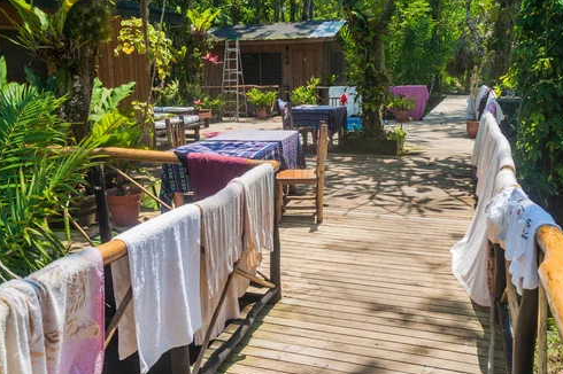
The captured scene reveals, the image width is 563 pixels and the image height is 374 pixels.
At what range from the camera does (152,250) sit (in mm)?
2495

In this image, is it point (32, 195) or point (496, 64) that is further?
point (496, 64)

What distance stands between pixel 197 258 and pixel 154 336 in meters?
0.49

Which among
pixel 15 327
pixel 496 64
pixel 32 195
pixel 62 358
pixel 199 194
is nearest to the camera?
pixel 15 327

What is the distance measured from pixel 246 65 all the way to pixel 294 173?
1478 cm

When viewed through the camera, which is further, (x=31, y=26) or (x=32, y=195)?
(x=31, y=26)

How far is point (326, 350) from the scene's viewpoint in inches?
149

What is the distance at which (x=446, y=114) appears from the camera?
19.5m

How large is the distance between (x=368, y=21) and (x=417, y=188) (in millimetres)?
3976

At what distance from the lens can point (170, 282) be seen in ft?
8.80

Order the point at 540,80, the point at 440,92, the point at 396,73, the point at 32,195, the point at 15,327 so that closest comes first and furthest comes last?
the point at 15,327 < the point at 32,195 < the point at 540,80 < the point at 396,73 < the point at 440,92

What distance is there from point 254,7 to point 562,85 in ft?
88.6

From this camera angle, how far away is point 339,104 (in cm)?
1506

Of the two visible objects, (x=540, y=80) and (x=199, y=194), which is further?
(x=540, y=80)

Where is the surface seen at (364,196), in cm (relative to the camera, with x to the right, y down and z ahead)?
(125, 15, 814)

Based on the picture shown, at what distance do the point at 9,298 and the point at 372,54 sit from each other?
10.3 m

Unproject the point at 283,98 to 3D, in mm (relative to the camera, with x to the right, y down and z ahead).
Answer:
(59, -3331, 20160)

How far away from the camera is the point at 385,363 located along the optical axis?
3.62 meters

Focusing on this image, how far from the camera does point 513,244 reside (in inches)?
102

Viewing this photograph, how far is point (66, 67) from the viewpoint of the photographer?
662 cm

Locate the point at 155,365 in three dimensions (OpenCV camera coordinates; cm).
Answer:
(-74, 106, 315)

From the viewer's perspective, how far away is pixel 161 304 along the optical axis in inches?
103

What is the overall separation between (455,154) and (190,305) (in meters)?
9.69
